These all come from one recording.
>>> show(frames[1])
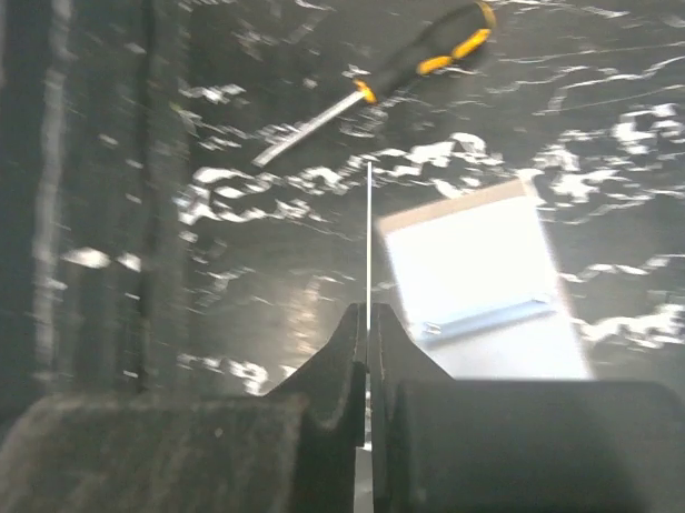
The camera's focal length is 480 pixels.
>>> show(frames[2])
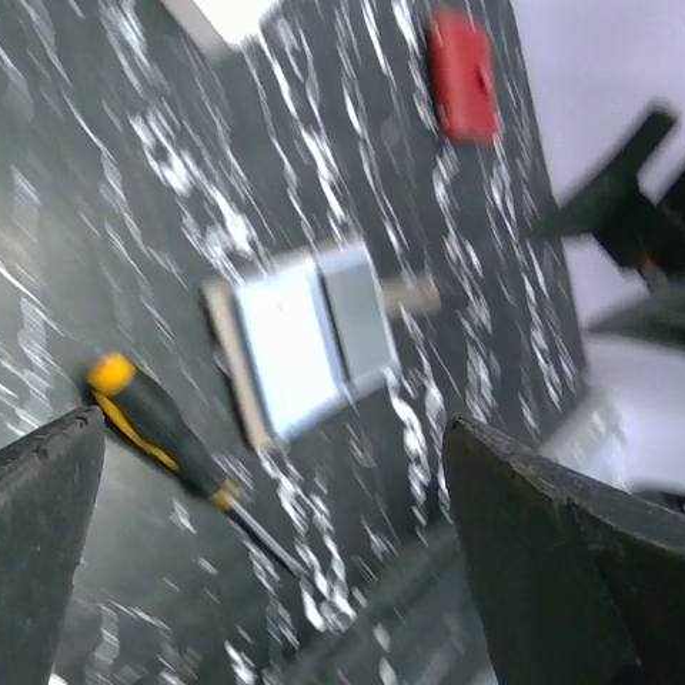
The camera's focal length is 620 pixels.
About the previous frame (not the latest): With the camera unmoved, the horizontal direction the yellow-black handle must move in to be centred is left.
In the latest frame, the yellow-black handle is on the left.
